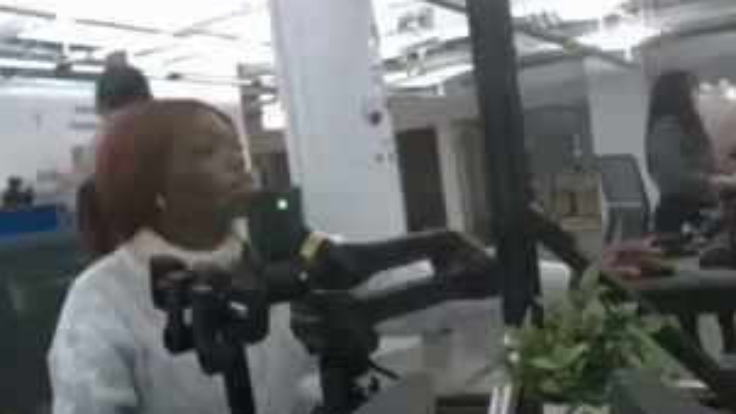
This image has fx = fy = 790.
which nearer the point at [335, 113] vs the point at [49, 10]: the point at [335, 113]
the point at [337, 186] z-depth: 3.53 meters
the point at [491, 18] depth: 0.79 meters
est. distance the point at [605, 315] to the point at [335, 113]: 2.94 meters
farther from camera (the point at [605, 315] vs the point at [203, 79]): the point at [203, 79]
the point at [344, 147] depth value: 3.55 meters
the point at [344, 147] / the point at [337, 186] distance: 0.17 meters
